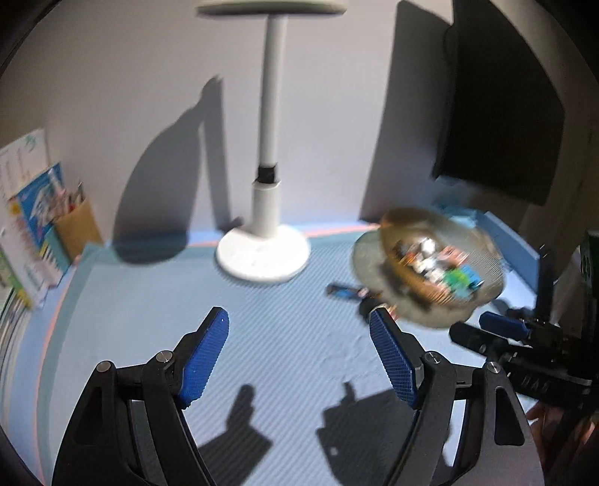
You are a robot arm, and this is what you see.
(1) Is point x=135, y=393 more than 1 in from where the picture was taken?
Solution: yes
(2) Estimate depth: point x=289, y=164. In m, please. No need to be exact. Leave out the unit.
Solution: 0.42
